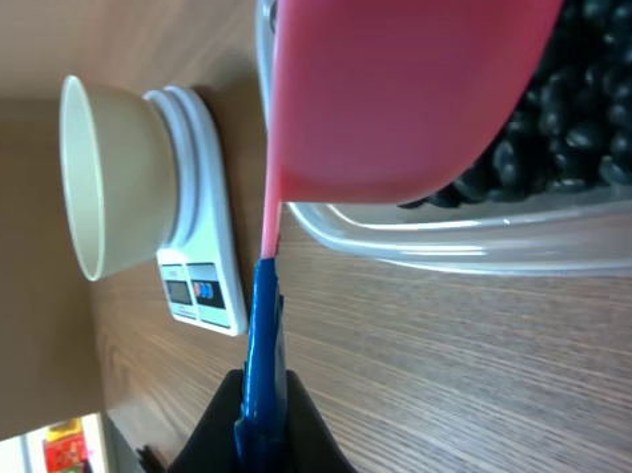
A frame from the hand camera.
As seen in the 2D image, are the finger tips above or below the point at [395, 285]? below
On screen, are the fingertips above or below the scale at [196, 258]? below
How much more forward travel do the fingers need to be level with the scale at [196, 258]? around 0.254 m
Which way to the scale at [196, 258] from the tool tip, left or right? left
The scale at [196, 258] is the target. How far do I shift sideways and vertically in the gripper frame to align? 0.060 m left, 0.102 m down
